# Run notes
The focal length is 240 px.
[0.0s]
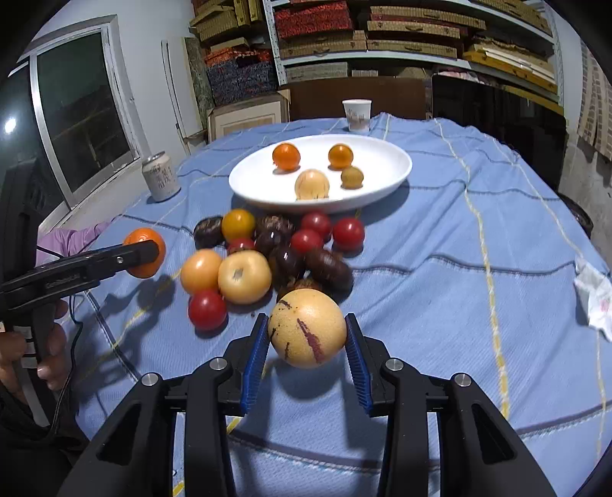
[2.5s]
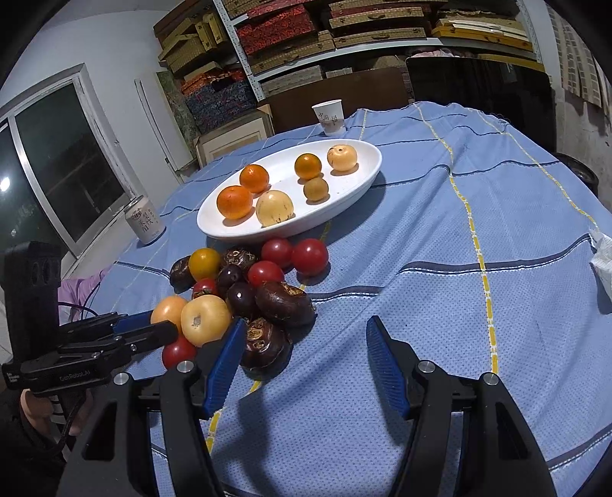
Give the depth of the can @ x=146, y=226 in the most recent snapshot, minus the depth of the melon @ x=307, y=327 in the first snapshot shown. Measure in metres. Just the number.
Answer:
0.275
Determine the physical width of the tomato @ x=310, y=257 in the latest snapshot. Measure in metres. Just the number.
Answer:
0.030
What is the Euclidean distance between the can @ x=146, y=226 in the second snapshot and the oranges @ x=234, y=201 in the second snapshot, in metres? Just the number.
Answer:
0.247
